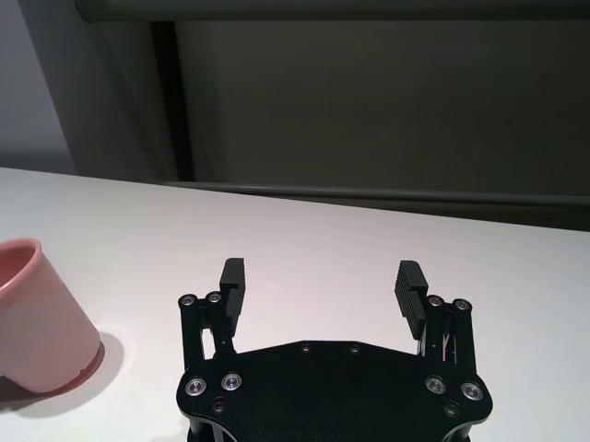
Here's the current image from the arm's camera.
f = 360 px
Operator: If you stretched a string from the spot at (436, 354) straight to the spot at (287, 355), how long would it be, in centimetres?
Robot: Around 5.3 cm.
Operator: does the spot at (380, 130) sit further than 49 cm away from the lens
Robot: Yes
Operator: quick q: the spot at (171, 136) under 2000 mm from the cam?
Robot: Yes
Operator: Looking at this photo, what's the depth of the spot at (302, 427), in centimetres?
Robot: About 9.4 cm from the camera.
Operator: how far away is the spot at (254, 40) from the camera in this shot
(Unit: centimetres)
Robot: It's about 81.6 cm away.
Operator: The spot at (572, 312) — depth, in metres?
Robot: The camera is 0.300 m from the spot at (572, 312).
